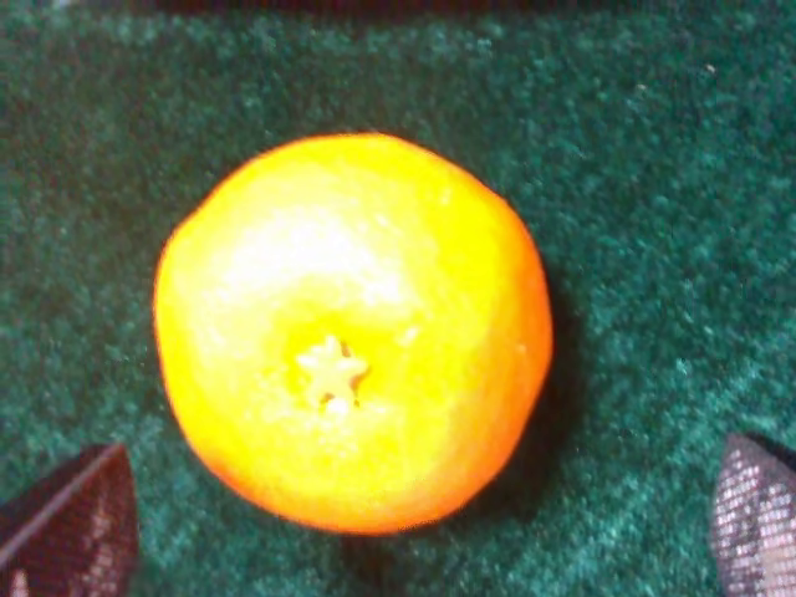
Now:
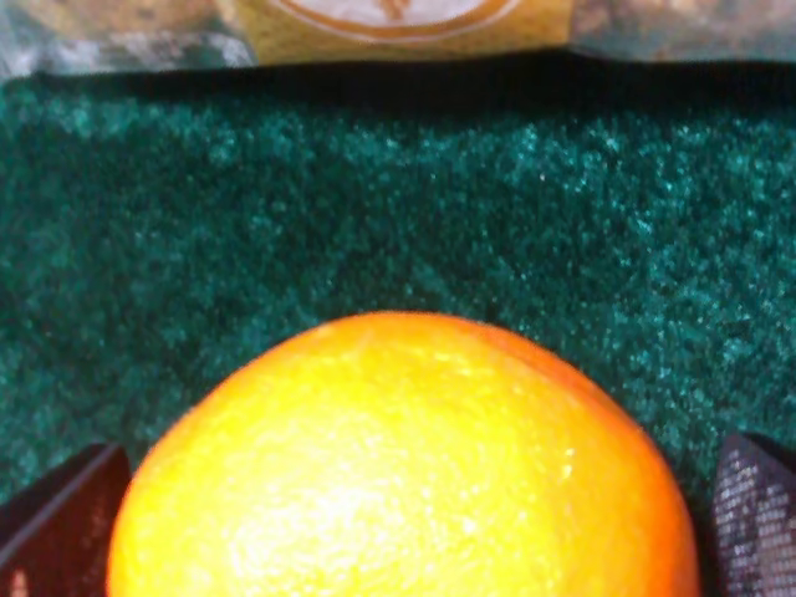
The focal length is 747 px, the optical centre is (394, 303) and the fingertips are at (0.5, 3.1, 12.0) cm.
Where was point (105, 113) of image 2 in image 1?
[140, 25]
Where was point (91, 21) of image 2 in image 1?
out of view
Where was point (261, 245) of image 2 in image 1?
[254, 119]
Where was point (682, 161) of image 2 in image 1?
[546, 43]
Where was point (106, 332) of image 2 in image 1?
[142, 191]
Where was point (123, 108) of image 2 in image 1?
[154, 20]
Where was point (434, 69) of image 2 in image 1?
out of view
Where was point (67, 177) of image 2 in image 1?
[114, 74]
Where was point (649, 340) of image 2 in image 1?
[533, 177]
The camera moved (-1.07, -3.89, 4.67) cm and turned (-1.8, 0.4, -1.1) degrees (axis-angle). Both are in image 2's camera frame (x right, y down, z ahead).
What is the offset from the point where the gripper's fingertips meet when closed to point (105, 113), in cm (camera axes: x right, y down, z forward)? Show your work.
Same point in image 1: (140, 25)
Lens distortion: small
With the camera's turn undone = (140, 25) rotated by (1.8, -0.4, 1.1) degrees = (137, -8)
Disparity in y = -8 − 113 = -121 px
Pixels from centre = -8 − 303 = -311 px
Depth = (focal length × move down − pixels from centre × move ahead) ÷ disparity = (747 × (-3.89) − (-311) × 4.67) ÷ (-121) = (-2905.83 − (-1452.37)) ÷ (-121) = -1453.46 ÷ (-121) = 12.0 cm
Right of the camera = (x − centre x) × depth ÷ focal length = (105 − 394) × 12.0 ÷ 747 = -4.6 cm
Down from the camera = (y − centre y) × depth ÷ focal length = (113 − 303) × 12.0 ÷ 747 = -3.1 cm
Offset = (right, down, depth) − fingertips = (-4.6, -3.1, 12.0) − (0.5, 3.1, 12.0) = (-5.1, -6.2, 0.0) cm
Between the fingers? no
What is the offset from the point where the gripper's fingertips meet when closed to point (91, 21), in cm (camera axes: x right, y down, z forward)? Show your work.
Same point in image 1: out of view, so can't triangulate
Estimated depth ≈ 10.6 cm
Right of the camera = (x − centre x) × depth ÷ focal length = (91 − 394) × 10.6 ÷ 747 = -4.3 cm
Down from the camera = (y − centre y) × depth ÷ focal length = (21 − 303) × 10.6 ÷ 747 = -4.0 cm
Offset = (right, down, depth) − fingertips = (-4.3, -4.0, 10.6) − (0.5, 3.1, 12.0) = (-4.8, -7.1, -1.4) cm
Between the fingers? no
